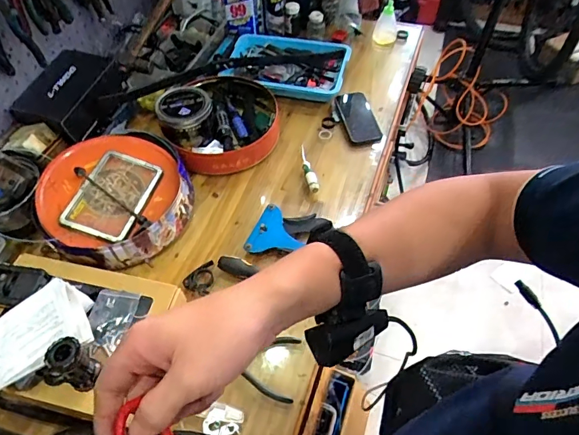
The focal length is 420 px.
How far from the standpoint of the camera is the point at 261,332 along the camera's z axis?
27.4cm

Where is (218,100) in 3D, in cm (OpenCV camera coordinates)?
(-18.0, -29.7, 107.0)

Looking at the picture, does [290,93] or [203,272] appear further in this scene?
[290,93]

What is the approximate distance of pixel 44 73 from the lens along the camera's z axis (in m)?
0.889

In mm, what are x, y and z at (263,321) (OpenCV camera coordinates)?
(-17, 68, 275)

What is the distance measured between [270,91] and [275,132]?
134mm

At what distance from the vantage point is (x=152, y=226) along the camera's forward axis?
2.541 ft

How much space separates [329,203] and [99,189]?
18.44 inches

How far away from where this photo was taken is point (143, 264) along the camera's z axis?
0.816 m

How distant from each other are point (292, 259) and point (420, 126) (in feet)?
6.555

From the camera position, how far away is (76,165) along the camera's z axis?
0.837 m

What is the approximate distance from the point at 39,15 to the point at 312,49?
0.669 m

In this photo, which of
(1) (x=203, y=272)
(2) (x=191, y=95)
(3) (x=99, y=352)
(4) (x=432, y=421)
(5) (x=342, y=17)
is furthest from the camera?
(5) (x=342, y=17)

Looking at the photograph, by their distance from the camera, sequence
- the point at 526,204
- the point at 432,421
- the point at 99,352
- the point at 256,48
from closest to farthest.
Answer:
the point at 526,204 → the point at 432,421 → the point at 99,352 → the point at 256,48

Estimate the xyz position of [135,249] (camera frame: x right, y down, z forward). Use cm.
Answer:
(-28.5, 6.0, 77.7)

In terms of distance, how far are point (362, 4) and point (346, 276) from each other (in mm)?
1186

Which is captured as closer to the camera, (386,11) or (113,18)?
(113,18)

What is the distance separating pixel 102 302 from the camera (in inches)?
27.77

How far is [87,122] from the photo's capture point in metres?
0.975

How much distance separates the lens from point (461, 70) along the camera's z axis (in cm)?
222.2

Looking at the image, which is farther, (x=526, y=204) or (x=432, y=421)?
(x=432, y=421)

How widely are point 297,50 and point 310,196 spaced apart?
0.511m

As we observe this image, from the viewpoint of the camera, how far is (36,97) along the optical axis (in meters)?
0.884
